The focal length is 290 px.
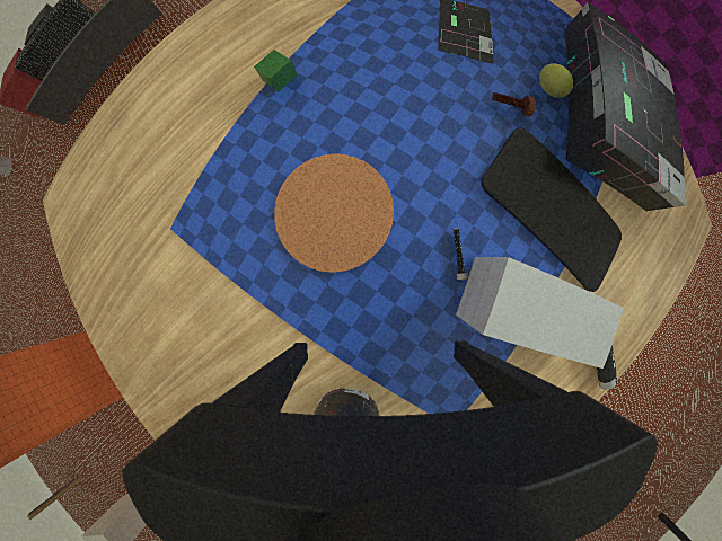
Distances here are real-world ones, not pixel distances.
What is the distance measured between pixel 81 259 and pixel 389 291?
1.170 ft

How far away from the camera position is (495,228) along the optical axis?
0.210 m

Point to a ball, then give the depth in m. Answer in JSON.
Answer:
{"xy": [556, 80], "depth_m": 0.173}

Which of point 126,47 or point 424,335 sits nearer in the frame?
point 424,335

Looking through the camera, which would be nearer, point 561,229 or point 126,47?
point 561,229

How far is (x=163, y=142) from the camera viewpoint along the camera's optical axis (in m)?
0.219

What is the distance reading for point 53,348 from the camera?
61.1cm

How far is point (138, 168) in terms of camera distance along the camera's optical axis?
0.222 m

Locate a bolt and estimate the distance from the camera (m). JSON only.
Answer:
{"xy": [459, 257], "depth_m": 0.206}

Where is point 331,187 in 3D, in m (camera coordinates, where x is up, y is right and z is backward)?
(0.062, -0.022, -0.210)

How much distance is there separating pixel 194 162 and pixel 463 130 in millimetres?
234

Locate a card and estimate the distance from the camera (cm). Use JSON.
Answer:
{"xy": [465, 30], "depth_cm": 20.0}

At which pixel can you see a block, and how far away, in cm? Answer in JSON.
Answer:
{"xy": [538, 311], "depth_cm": 15.4}

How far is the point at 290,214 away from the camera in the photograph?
0.212 meters

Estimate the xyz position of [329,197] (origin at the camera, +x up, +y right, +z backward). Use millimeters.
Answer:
(54, -23, -210)

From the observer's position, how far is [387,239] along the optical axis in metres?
0.214

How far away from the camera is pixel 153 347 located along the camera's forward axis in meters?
0.230

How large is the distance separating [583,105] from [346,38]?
22.3 cm

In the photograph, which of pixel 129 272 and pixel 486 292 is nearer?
pixel 486 292

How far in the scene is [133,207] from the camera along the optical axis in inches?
8.81

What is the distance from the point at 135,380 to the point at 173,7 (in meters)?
1.750

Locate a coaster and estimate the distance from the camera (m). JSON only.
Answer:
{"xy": [334, 212], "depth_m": 0.211}

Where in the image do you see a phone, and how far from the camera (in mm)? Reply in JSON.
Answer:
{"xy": [553, 207], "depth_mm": 199}
